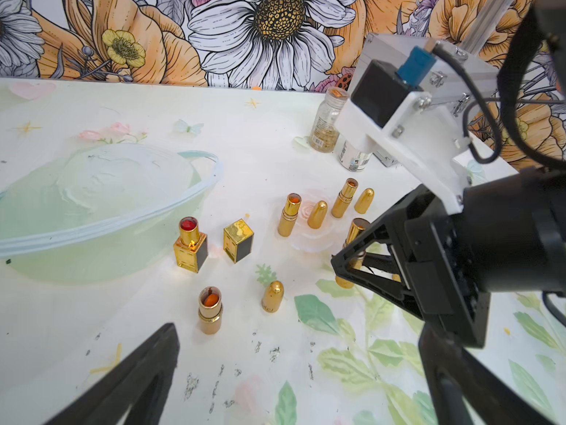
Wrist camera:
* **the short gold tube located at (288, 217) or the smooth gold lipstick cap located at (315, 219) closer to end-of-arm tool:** the short gold tube
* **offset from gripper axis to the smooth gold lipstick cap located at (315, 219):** 1.8 cm right, then 8.3 cm down
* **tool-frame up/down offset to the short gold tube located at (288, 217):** 6.0 cm down
